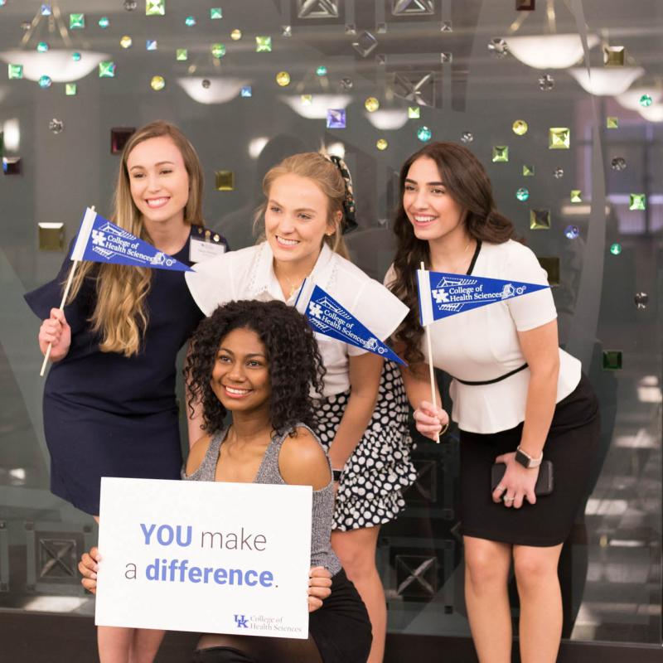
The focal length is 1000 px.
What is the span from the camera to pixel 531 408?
2846 mm

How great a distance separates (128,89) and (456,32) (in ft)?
3.82

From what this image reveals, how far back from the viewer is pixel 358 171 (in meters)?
3.47

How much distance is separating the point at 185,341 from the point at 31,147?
1.10 meters

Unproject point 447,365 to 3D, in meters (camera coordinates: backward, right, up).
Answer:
(-2.97, 0.34, -0.10)

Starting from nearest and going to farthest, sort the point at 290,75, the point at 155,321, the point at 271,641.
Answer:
the point at 271,641 < the point at 155,321 < the point at 290,75

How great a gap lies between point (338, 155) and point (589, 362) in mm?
1119

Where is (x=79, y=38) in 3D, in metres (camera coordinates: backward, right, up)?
(-3.56, -0.90, 1.05)

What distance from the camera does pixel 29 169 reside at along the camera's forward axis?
3607 mm

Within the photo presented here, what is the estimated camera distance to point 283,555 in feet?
7.35

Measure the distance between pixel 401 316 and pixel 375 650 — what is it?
3.50 feet

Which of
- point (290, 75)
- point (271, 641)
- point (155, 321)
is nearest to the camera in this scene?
point (271, 641)

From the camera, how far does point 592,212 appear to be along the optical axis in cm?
340

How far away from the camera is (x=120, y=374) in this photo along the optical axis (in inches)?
117

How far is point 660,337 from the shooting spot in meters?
3.39

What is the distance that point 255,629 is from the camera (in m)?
2.24

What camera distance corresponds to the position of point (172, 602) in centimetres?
228

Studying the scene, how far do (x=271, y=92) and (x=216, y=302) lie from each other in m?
0.97

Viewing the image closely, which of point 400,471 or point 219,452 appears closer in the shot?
point 219,452

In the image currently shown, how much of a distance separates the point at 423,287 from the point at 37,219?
5.37ft

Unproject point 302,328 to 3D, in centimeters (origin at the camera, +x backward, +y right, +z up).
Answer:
(-253, -7, 1)

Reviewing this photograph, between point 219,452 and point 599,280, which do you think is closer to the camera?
point 219,452

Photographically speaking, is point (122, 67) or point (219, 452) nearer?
point (219, 452)
